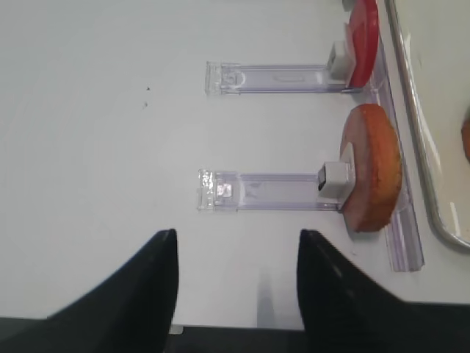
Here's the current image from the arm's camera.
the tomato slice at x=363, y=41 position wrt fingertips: Right: 4.4 inches, then up: 2.0 inches, then forward: 9.0 inches.
